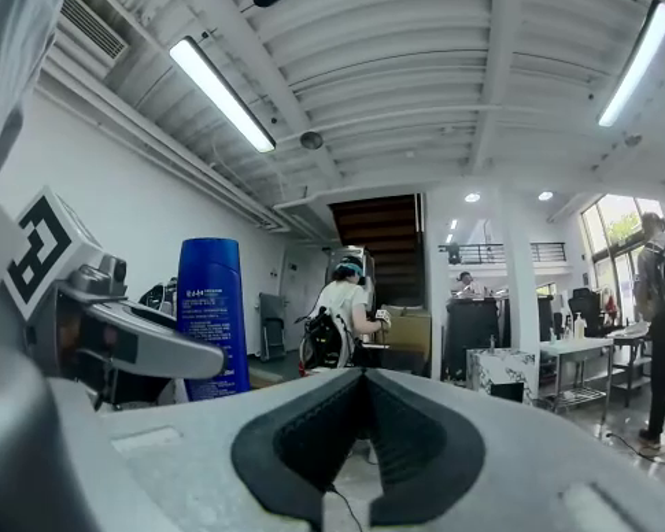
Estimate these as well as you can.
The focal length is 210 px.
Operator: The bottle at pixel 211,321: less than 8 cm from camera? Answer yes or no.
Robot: No
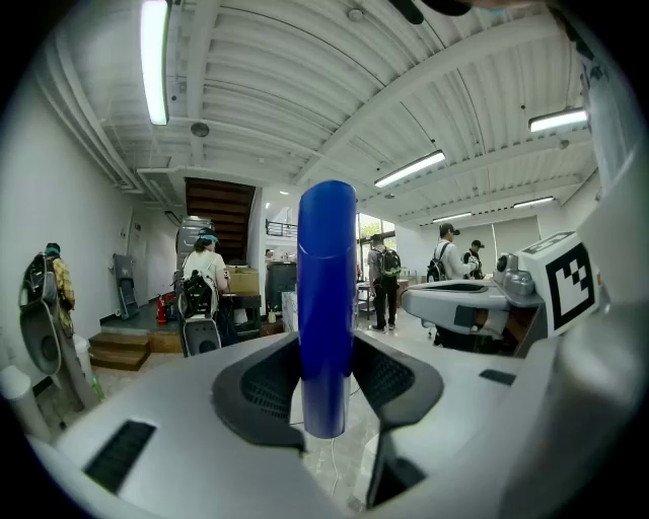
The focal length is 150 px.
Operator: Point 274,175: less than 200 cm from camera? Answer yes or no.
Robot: No
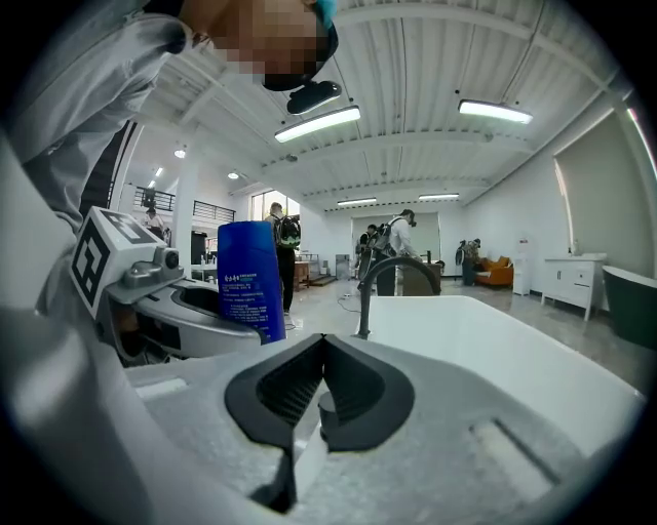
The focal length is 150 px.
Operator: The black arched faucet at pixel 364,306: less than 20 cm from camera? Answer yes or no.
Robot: No
